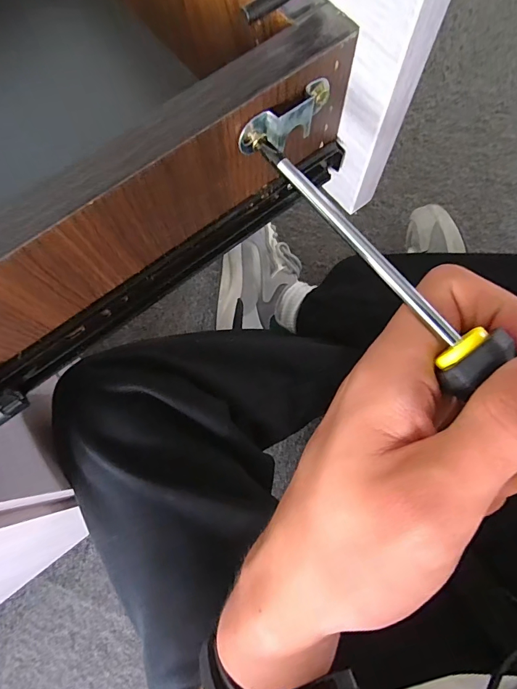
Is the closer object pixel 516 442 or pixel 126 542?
pixel 516 442

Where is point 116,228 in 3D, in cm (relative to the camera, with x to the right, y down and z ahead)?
(-5.0, -4.0, 13.7)

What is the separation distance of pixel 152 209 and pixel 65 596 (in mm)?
575

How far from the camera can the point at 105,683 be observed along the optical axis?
0.488 m

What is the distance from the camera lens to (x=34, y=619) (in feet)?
1.665

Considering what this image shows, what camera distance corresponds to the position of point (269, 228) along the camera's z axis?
0.571m

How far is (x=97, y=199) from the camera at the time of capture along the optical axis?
4.78 inches

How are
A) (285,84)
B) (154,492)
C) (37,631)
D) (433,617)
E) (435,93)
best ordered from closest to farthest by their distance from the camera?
1. (285,84)
2. (154,492)
3. (433,617)
4. (37,631)
5. (435,93)

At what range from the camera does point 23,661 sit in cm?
49.7

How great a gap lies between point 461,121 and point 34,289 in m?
0.827

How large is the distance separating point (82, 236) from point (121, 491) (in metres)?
0.216

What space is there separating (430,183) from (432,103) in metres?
0.176

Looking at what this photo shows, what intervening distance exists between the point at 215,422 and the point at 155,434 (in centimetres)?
4.8

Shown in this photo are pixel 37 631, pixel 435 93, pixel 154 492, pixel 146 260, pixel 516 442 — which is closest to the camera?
pixel 516 442

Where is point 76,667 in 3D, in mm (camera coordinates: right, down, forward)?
(-230, 408, 493)

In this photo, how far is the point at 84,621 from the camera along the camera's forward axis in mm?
507

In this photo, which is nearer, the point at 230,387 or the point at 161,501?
the point at 161,501

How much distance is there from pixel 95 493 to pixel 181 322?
14.36 inches

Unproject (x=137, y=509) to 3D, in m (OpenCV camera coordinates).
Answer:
(-0.089, 0.122, 0.288)

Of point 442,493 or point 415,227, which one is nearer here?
point 442,493

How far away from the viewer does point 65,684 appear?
488 mm

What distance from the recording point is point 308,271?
638 millimetres

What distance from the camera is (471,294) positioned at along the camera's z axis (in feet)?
0.409
